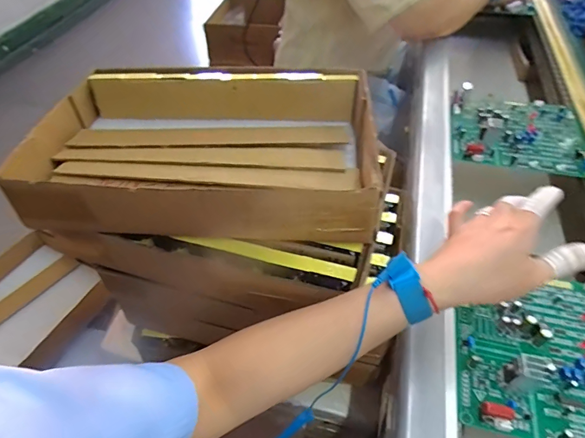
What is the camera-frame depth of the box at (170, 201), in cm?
45.5
